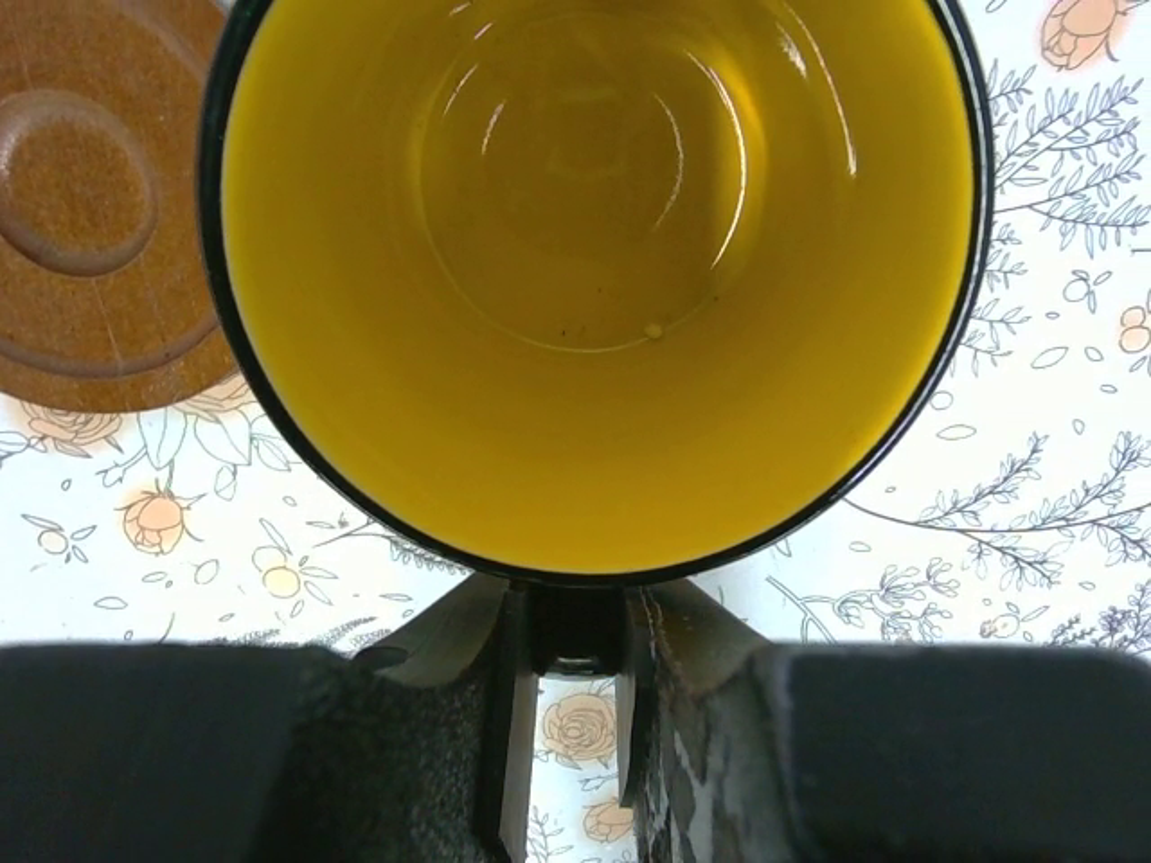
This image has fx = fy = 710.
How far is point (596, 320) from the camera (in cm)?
15.2
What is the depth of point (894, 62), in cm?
8.4
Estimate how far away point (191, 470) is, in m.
0.19
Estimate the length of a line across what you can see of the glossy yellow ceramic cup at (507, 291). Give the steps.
True span ≈ 8.4 cm
Edges: (214, 291), (972, 291)
Apparent span = 972 - 214 = 758 px
